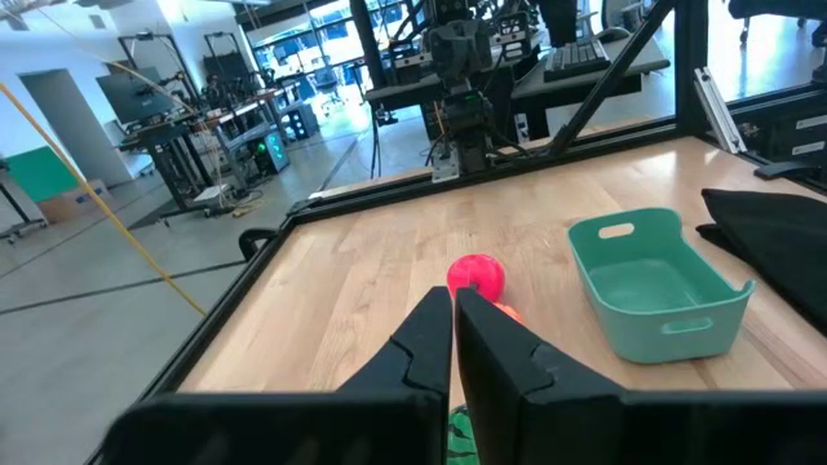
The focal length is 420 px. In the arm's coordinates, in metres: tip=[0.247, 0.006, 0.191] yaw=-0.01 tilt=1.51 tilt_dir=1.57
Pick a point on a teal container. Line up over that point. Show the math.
Teal container: pixel (690, 328)
Spot straight below the gripper: below the picture
Error right in the picture ≈ 0.150 m
Error up in the picture ≈ 0.157 m
Picture right, in the arm's axes = (cos(yaw), sin(yaw)) = (cos(-0.01), sin(-0.01)) = (1.000, -0.010)
Picture up, in the arm's axes = (-sin(yaw), cos(yaw)) = (0.010, 1.000)
Move = error right · picture right + error up · picture up = 0.150 · (1.000, -0.010) + 0.157 · (0.010, 1.000) = (0.152, 0.155) m
Goal = tip + move = (0.247, 0.006) + (0.152, 0.155) = (0.399, 0.161) m
Length of the move = √(0.152² + 0.155²) = 0.217 m
Lined up before the move (within 0.02 m)? 0.217 ≥ 0.02, so no
